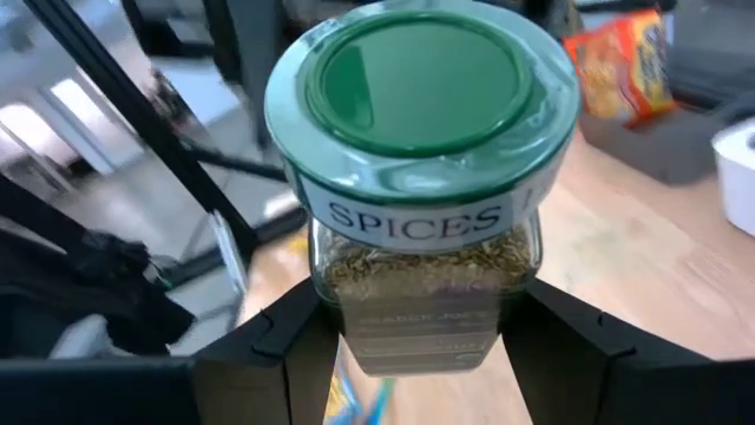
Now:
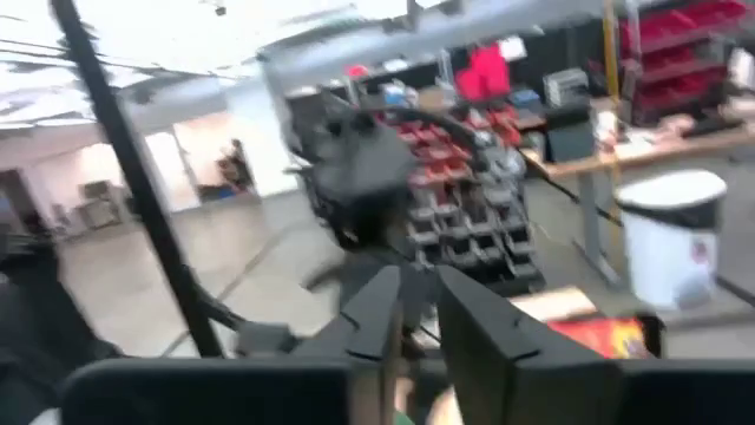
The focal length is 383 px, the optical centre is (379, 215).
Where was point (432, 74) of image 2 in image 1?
out of view
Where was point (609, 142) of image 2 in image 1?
out of view
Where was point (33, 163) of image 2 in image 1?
out of view
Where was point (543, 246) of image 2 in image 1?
hidden
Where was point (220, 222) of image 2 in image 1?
hidden
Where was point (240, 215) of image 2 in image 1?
hidden
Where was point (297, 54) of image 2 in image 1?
out of view
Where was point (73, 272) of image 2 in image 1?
hidden
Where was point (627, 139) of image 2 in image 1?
out of view
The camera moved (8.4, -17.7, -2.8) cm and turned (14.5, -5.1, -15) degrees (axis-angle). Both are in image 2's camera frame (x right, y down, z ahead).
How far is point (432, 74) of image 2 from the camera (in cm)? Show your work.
Match in image 1: out of view, so can't triangulate
Estimated depth ≈ 450.0 cm
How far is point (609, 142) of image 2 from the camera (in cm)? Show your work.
Match in image 1: out of view, so can't triangulate
Estimated depth ≈ 216.2 cm
